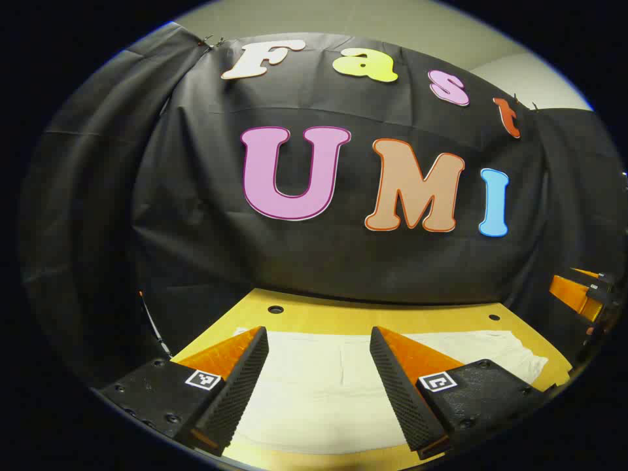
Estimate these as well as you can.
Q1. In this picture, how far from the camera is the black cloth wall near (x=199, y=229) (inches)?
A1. 23.1 inches.

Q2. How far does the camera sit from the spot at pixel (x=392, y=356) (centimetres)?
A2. 10.7 centimetres.

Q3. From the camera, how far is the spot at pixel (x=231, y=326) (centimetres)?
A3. 45.0 centimetres.

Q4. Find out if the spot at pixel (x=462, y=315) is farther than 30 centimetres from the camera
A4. Yes.

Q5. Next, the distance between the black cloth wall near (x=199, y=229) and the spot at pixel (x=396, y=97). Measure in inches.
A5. 30.8 inches.

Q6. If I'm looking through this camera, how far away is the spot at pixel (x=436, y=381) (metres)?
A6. 0.066 metres.

